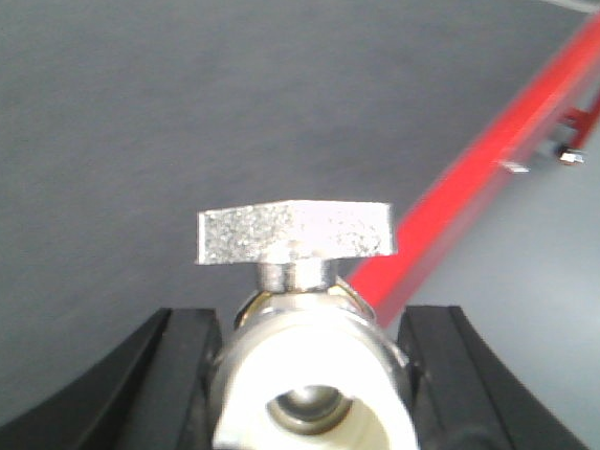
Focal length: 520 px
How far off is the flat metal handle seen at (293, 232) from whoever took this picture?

0.107m.

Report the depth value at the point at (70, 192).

0.445m.

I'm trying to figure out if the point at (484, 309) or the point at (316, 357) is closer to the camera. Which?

The point at (316, 357).

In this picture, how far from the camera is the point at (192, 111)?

0.520m.

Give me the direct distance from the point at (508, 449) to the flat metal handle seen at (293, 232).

0.054m.

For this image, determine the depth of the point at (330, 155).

0.481m.

